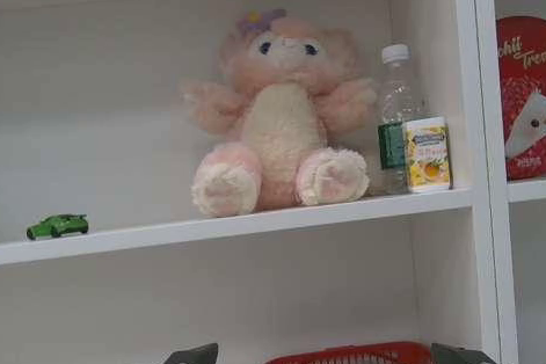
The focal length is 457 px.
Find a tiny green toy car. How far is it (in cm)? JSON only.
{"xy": [57, 226], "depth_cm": 49.5}
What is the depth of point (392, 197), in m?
0.46
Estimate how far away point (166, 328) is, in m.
0.70
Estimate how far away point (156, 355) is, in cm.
70.6
